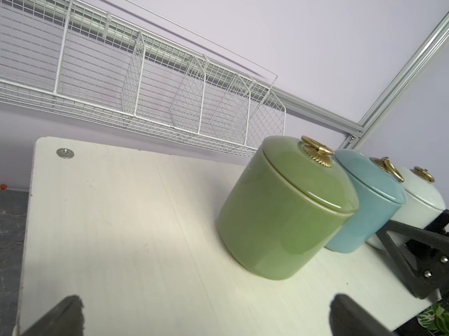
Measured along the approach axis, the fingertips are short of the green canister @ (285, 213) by 2.7 inches.
